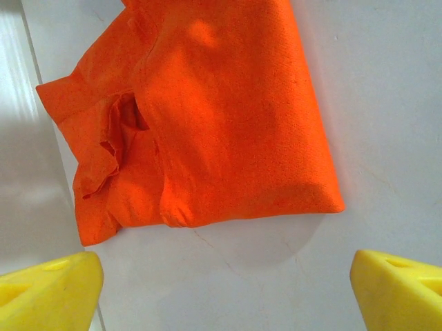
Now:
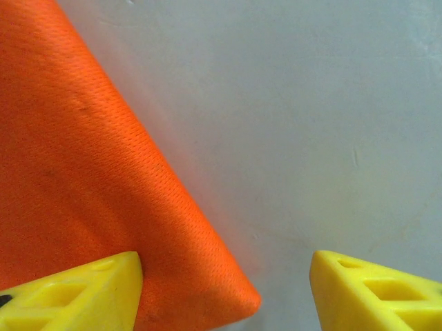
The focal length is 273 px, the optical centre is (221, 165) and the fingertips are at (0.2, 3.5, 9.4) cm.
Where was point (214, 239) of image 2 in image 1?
[326, 160]
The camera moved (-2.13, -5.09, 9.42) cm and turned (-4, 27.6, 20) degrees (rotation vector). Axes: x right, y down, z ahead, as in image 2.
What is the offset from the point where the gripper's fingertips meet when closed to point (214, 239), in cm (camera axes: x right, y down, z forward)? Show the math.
Same point in image 1: (326, 160)
Lens distortion: small
Without the rotation = (326, 160) rotated by (4, -27.6, -20) degrees = (181, 130)
Disparity in y = 130 - 239 = -109 px
Pixels from centre = 130 - 165 = -35 px
Depth = (focal length * move down - pixels from centre * move ahead) / disparity = (273 * (-5.09) - (-35) * 9.42) / (-109) = (-1389.57 - (-329.7)) / (-109) = -1059.87 / (-109) = 9.7 cm
Right of the camera = (x - centre x) * depth / focal length = (214 - 221) * 9.7 / 273 = -0.2 cm
Down from the camera = (y - centre y) * depth / focal length = (239 - 165) * 9.7 / 273 = 2.6 cm
Offset = (right, down, depth) - fingertips = (-0.2, 2.6, 9.7) - (0.2, 3.5, 9.4) = (-0.4, -0.9, 0.3) cm
Would the fingertips close on that exact spot? maybe
